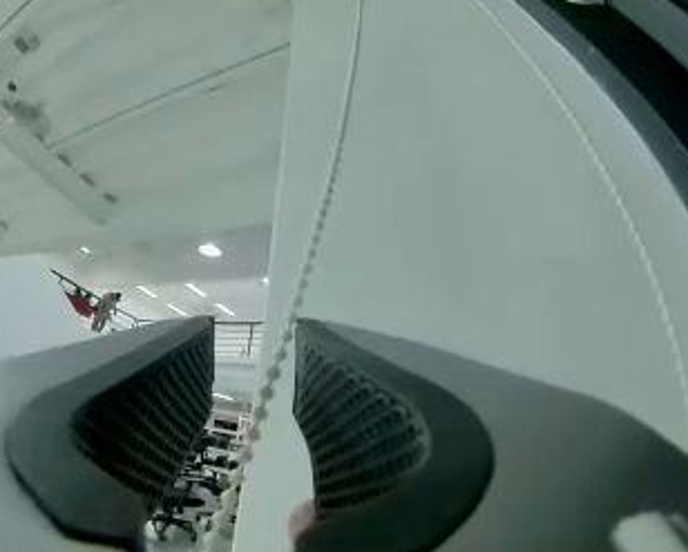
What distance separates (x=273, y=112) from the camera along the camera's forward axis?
55.44 inches

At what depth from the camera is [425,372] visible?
3.41 inches

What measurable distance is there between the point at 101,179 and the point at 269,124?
4.229ft

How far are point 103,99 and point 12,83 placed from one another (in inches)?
23.06

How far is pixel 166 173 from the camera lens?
174.8 centimetres

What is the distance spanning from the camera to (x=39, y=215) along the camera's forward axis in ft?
7.063

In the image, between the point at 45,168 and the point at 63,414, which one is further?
the point at 45,168

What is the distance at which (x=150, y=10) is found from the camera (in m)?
0.847

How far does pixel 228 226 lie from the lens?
1772 millimetres

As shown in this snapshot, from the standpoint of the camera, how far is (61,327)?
4140 millimetres

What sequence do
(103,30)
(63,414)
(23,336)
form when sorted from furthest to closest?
1. (23,336)
2. (103,30)
3. (63,414)

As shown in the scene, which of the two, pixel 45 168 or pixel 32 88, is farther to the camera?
pixel 45 168

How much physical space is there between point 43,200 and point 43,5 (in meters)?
1.832

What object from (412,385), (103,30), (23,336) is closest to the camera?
(412,385)

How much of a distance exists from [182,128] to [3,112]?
1.128 metres

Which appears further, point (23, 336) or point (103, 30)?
point (23, 336)

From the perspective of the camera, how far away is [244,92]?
1286mm

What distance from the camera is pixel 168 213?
1850 millimetres

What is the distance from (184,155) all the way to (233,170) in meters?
0.297

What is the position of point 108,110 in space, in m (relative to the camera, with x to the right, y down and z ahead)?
(-1.178, -0.781, 1.270)

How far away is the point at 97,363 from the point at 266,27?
1349 mm

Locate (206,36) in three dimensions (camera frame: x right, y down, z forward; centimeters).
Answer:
(-50.8, -91.8, 100.5)

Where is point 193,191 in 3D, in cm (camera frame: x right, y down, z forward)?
(-89.6, -47.9, 183.7)
